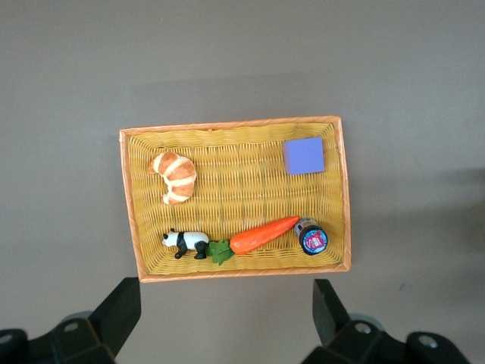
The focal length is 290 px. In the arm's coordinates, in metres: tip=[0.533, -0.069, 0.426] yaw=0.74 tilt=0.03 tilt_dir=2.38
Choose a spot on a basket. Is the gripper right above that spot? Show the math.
Basket: pixel (245, 189)
Spot straight below the gripper: (240, 203)
Error right in the image ≈ 0.010 m
Error up in the image ≈ 0.027 m
Image right, in the arm's axes = (cos(yaw), sin(yaw)) = (cos(0.74), sin(0.74)) = (0.738, 0.674)
Image up, in the arm's axes = (-sin(yaw), cos(yaw)) = (-0.674, 0.738)
Move = error right * image right + error up * image up = 0.010 * (0.738, 0.674) + 0.027 * (-0.674, 0.738) = (-0.011, 0.027) m
New position = tip + move = (0.533, -0.069) + (-0.011, 0.027) = (0.522, -0.042) m
Length of the move = sqrt((-0.011)^2 + 0.027^2) = 0.029 m
Lined up (within 0.02 m)? 0.029 >= 0.02, so no
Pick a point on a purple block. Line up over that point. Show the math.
Purple block: pixel (304, 153)
Spot straight below the gripper: (240, 203)
Error right in the image ≈ 0.115 m
Error up in the image ≈ 0.094 m
Image right, in the arm's axes = (cos(yaw), sin(yaw)) = (cos(0.74), sin(0.74)) = (0.738, 0.674)
Image up, in the arm's axes = (-sin(yaw), cos(yaw)) = (-0.674, 0.738)
Move = error right * image right + error up * image up = 0.115 * (0.738, 0.674) + 0.094 * (-0.674, 0.738) = (0.022, 0.147) m
New position = tip + move = (0.533, -0.069) + (0.022, 0.147) = (0.555, 0.078) m
Length of the move = sqrt(0.022^2 + 0.147^2) = 0.149 m
Lined up before the move (within 0.02 m)? 0.149 >= 0.02, so no
